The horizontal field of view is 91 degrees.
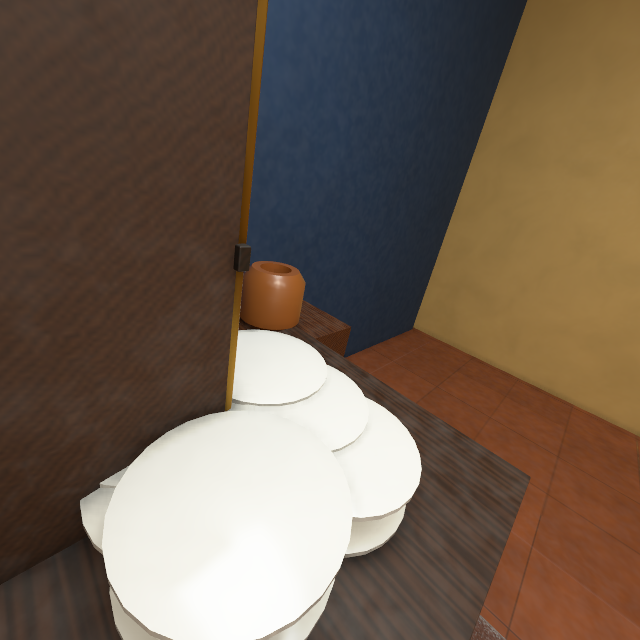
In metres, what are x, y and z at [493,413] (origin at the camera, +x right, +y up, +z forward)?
(1.227, -0.661, 2.191)

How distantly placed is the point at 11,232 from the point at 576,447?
276.2 cm

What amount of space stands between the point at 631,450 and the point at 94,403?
3.059 meters

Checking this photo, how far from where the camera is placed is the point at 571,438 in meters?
2.100

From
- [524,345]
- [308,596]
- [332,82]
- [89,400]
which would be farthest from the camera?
[524,345]

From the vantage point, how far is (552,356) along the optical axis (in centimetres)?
255.3

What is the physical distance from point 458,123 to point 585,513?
2.518 m

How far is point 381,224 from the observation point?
2.083 meters

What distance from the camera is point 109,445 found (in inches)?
13.41

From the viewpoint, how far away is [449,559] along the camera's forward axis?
0.425 metres

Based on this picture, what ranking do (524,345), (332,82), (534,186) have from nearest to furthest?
1. (332,82)
2. (534,186)
3. (524,345)

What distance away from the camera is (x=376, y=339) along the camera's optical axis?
2780 mm

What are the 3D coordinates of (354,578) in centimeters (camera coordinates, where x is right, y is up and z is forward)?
(4.3, -31.9, 38.3)

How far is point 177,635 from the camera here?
219mm

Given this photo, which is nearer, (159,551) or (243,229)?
(159,551)

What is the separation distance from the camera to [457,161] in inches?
97.55

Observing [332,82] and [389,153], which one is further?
[389,153]

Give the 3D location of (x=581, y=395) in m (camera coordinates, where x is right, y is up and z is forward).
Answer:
(2.082, -0.601, 2.468)

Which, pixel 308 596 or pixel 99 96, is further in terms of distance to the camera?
pixel 308 596

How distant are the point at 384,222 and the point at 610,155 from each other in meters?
1.620

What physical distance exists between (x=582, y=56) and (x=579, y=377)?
7.553 ft

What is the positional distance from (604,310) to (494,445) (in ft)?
4.547

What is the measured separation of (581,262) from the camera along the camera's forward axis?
2.324 meters
